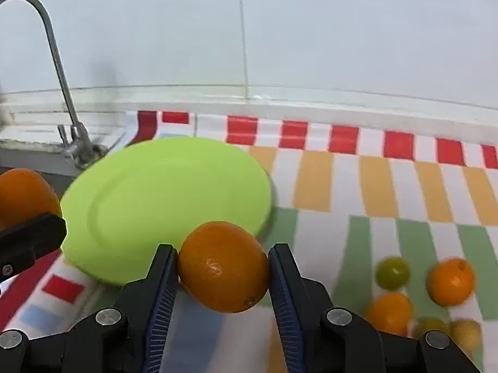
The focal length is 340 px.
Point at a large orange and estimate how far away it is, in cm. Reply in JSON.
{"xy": [222, 261], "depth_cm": 10.6}
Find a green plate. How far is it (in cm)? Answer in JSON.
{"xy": [142, 197], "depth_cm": 35.6}
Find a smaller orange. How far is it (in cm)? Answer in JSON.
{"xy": [452, 277], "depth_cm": 20.3}
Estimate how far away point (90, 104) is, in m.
0.512
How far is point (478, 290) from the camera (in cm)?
21.4
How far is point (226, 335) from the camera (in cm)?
22.4
